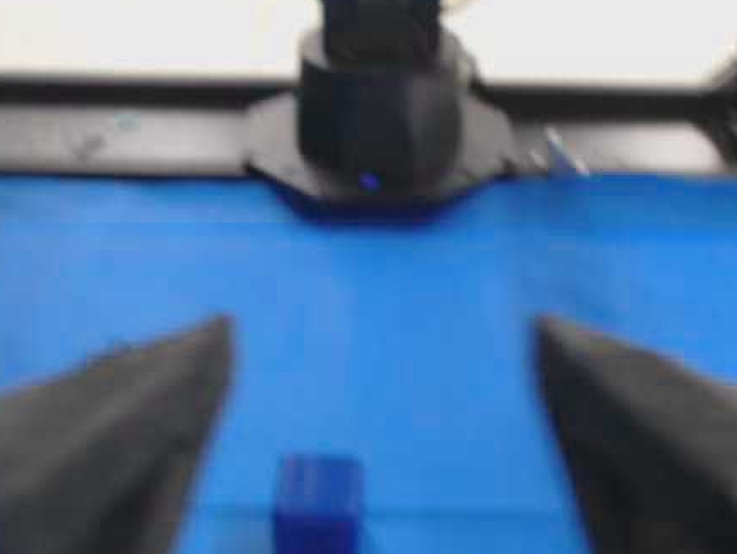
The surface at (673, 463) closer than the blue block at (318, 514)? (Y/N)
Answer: Y
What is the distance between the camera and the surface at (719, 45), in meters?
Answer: I'd say 2.39 meters.
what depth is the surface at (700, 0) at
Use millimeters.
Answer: I'd estimate 2638 millimeters.
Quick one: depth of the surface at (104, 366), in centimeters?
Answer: The camera is 13 centimeters from the surface at (104, 366).
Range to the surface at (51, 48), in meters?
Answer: Estimated at 2.66 meters.
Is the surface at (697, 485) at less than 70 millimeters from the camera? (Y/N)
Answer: N
